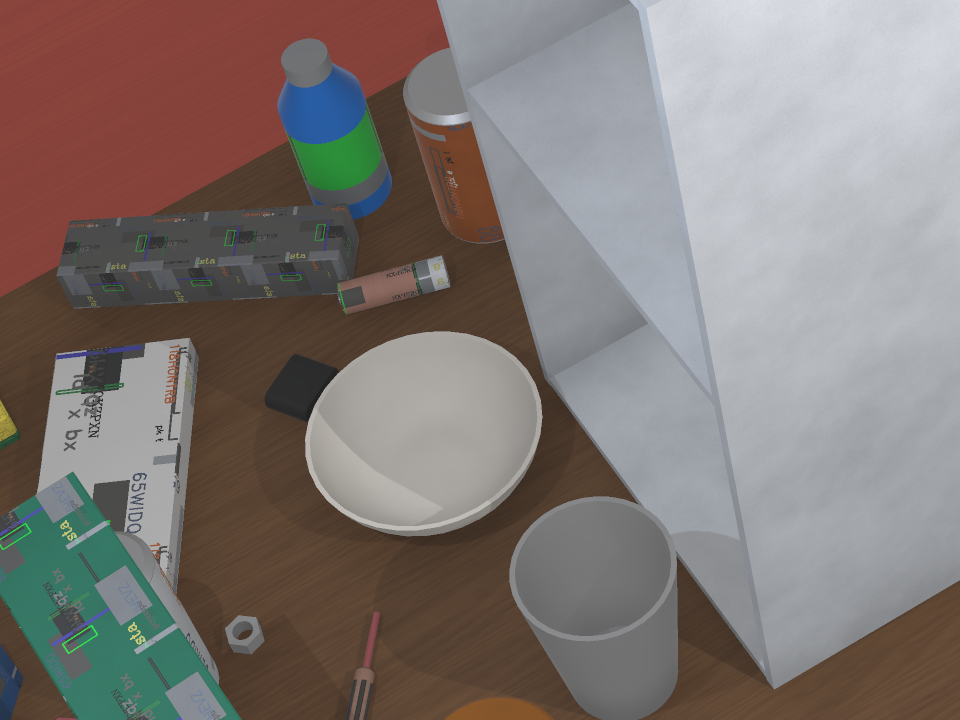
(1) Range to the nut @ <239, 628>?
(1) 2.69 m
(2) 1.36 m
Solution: 2
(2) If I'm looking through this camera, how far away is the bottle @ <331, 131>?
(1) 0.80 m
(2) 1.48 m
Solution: 2
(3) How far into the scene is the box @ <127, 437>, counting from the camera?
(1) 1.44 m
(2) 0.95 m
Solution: 1
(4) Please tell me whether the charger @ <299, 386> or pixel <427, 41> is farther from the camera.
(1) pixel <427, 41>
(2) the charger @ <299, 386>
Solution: 1
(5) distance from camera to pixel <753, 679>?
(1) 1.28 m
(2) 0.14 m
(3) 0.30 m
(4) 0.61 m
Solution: 1
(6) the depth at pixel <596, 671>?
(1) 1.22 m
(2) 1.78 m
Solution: 1
